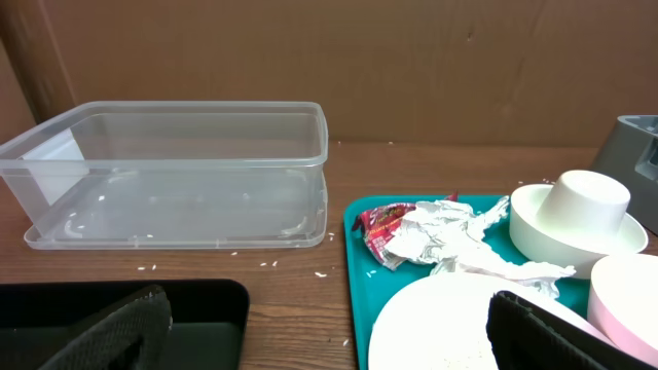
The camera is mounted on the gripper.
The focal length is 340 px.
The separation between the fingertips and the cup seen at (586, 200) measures 12 inches.
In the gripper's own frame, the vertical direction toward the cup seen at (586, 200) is down.
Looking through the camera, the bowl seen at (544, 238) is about 12 inches away.
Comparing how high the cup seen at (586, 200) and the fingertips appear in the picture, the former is higher.
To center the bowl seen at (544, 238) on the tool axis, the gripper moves 8 inches right and 4 inches down.
